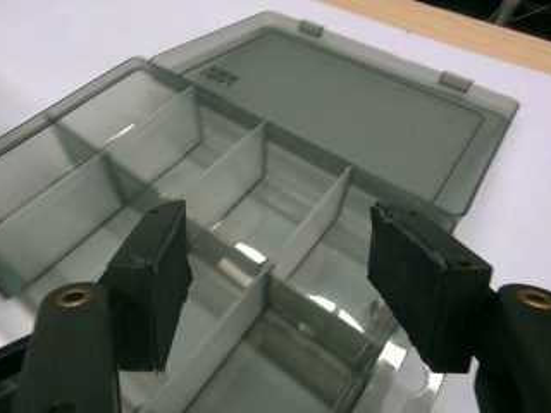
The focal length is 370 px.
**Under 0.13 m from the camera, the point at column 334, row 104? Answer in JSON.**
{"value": false}

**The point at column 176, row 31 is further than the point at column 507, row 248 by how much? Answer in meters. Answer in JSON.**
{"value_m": 0.114}

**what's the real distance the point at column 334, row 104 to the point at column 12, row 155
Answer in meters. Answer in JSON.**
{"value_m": 0.194}

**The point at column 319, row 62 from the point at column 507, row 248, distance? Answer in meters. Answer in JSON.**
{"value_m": 0.175}

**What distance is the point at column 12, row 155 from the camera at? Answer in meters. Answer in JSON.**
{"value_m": 0.179}

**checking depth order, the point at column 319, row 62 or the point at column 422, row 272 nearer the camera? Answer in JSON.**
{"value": "point at column 422, row 272"}

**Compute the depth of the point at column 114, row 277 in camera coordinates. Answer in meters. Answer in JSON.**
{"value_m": 0.067}

